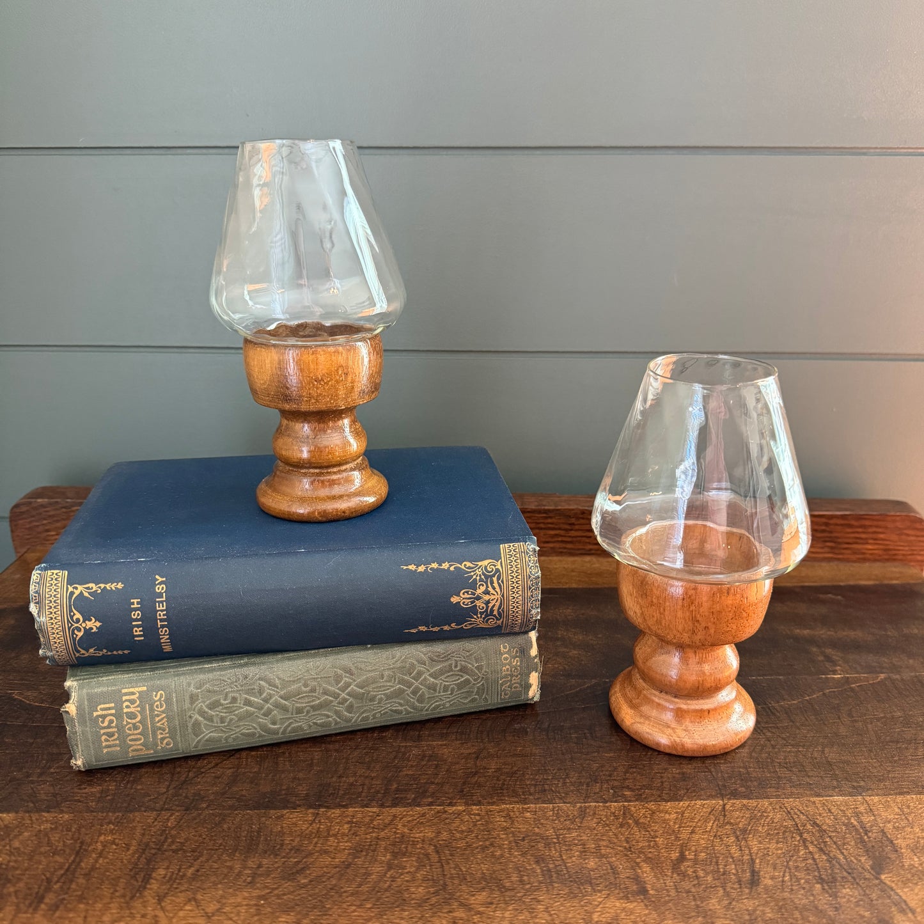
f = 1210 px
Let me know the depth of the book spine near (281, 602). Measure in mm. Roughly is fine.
Approximately 476 mm.

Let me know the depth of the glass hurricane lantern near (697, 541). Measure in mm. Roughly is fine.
Approximately 481 mm.

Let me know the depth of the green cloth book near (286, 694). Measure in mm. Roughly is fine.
Approximately 483 mm.

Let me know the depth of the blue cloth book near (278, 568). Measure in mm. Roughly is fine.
Approximately 478 mm.

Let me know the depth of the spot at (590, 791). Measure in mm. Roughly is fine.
Approximately 462 mm.

